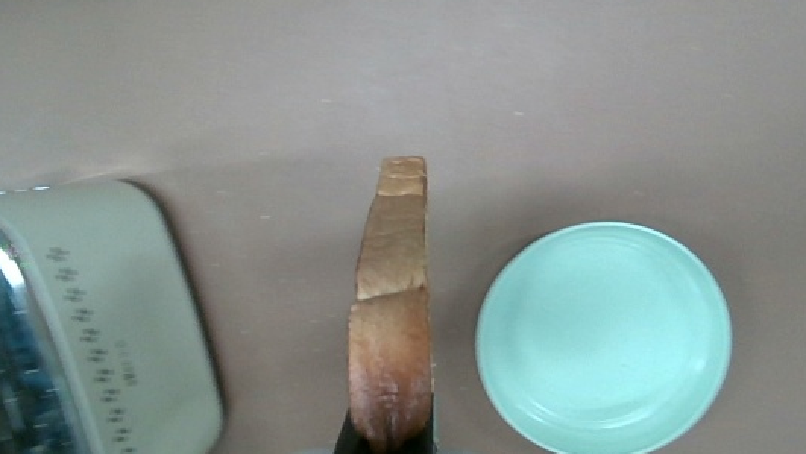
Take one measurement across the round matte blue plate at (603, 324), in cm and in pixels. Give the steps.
True span ≈ 20.3 cm
Opposite edges: (477, 340), (730, 340)
Span in pixels = 730 − 477 = 253 px
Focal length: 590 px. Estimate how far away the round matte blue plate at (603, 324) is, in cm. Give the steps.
Depth = focal length × true span / span in pixels = 590 × 20.3 / 253 = 47.3 cm
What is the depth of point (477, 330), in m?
0.490
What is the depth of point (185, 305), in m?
0.474
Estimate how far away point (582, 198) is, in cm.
47.8
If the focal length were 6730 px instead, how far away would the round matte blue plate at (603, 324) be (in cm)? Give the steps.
Depth = focal length × true span / span in pixels = 6730 × 20.3 / 253 = 540.0 cm
